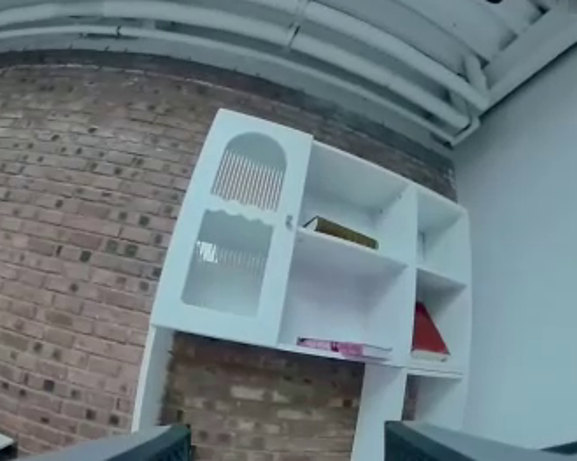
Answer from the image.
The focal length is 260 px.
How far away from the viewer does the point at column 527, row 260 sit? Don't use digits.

thirty-seven inches

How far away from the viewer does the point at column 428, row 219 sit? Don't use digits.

forty-three inches

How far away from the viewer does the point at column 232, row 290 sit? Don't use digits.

twenty-four inches

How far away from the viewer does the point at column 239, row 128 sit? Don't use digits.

thirty-one inches

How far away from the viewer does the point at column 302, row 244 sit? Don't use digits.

thirty-two inches

